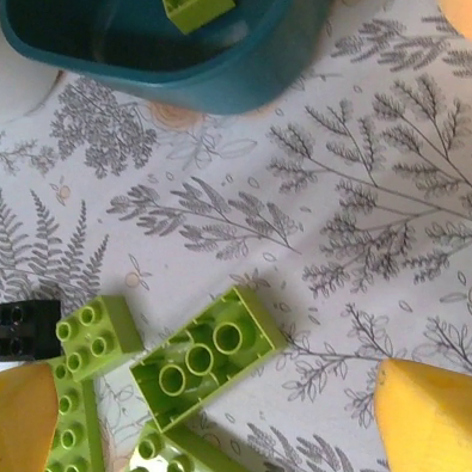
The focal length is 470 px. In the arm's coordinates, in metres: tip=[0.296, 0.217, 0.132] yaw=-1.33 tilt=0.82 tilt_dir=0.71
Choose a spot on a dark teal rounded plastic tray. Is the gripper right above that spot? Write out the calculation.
Dark teal rounded plastic tray: at (80, 2)
Going straight down, the gripper lands at: (335, 360)
Offset right in the image ≈ -0.124 m
Offset up in the image ≈ 0.200 m
Image right, in the arm's axes = (cos(yaw), sin(yaw)) = (cos(-1.33), sin(-1.33)) = (0.238, -0.971)
Image up, in the arm's axes = (-sin(yaw), cos(yaw)) = (0.971, 0.238)
Move = offset right × image right + offset up × image up = -0.124 × (0.238, -0.971) + 0.200 × (0.971, 0.238) = (0.165, 0.168) m
Goal = tip + move = (0.296, 0.217) + (0.165, 0.168) = (0.461, 0.385) m
Distance to move = √(0.165² + 0.168²) = 0.235 m
Lined up (within 0.02 m)? 0.235 ≥ 0.02, so no
